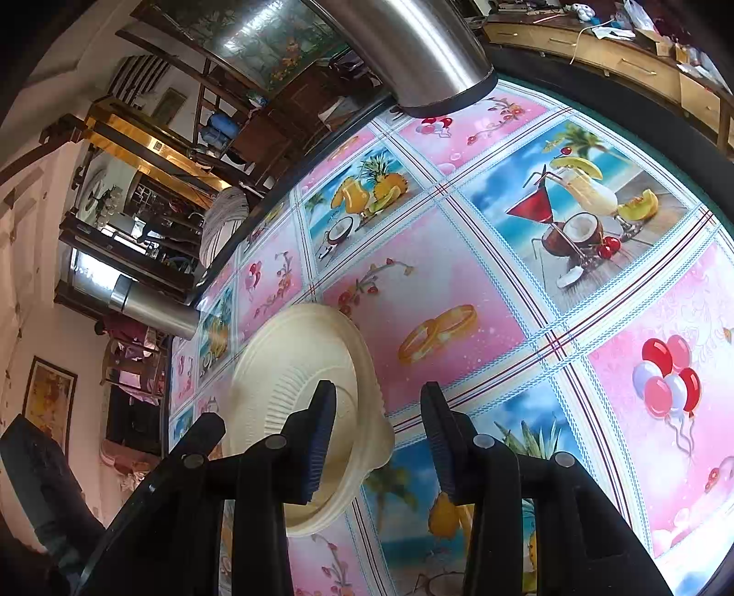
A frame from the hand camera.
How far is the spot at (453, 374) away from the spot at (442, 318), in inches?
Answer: 1.4 inches
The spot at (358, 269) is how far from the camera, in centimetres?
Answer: 22.8 centimetres
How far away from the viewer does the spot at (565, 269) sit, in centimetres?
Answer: 12.7 centimetres
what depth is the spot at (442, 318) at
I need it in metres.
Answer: 0.166 metres
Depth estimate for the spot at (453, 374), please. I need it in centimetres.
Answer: 14.9 centimetres
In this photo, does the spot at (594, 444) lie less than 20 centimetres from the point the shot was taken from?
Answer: Yes
